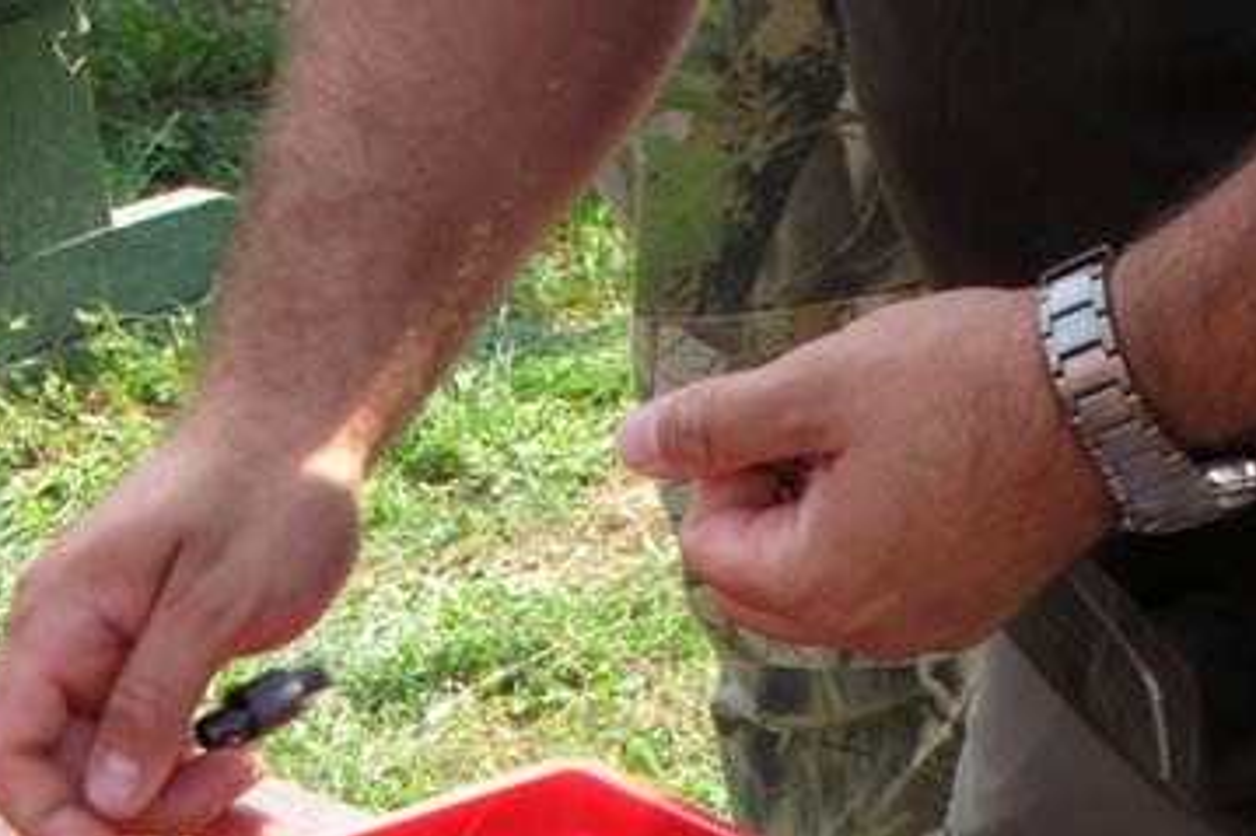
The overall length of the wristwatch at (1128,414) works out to 0.06 m.
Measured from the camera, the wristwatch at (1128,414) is 1.42 m away.
